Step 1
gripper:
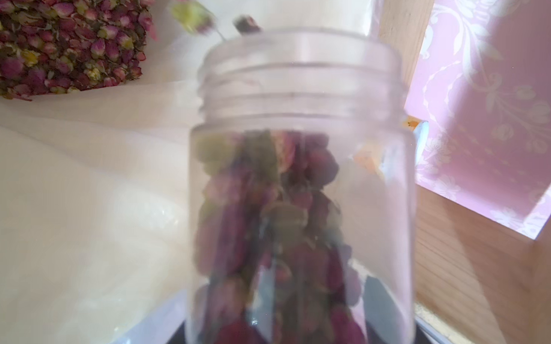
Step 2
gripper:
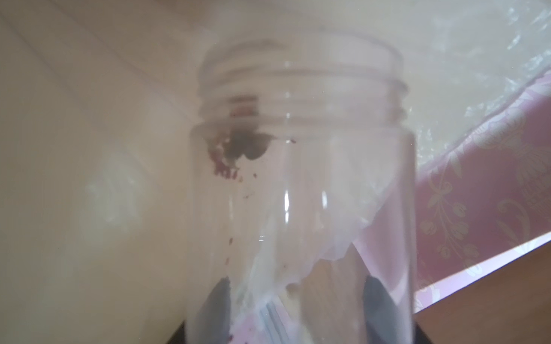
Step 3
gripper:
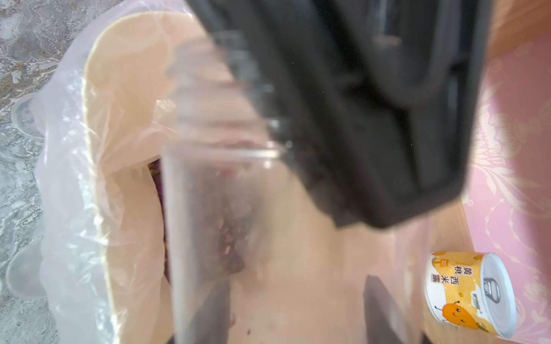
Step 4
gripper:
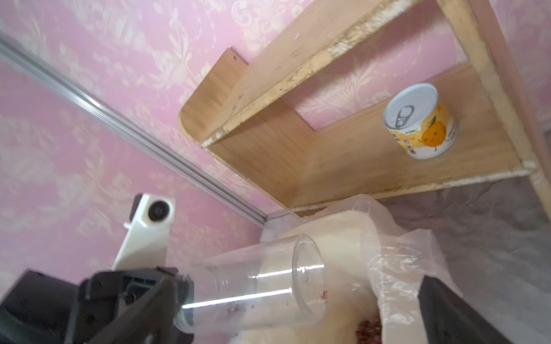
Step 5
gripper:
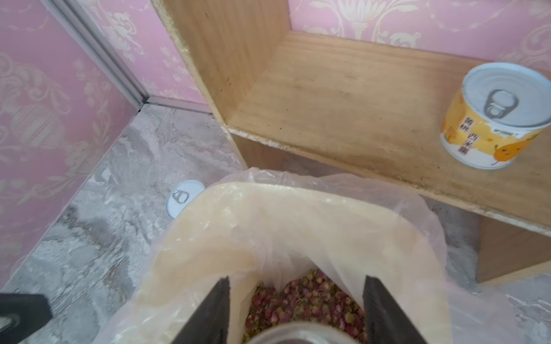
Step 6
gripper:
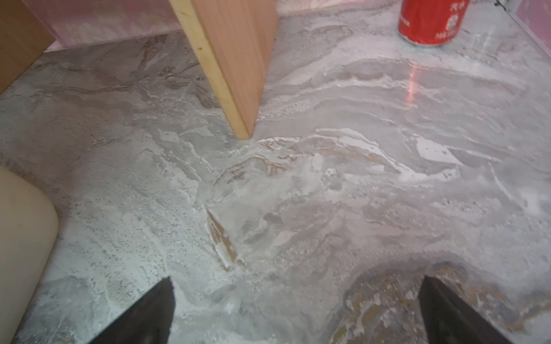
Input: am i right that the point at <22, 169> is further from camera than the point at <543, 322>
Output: yes
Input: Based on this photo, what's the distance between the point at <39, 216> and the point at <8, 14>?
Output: 35 centimeters
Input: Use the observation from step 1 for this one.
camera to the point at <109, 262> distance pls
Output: 11 centimeters
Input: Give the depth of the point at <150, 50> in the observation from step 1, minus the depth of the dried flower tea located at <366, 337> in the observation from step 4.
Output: -20 centimeters
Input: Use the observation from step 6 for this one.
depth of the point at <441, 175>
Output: 19 centimeters
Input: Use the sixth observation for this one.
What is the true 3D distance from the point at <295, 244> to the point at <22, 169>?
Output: 31 centimeters
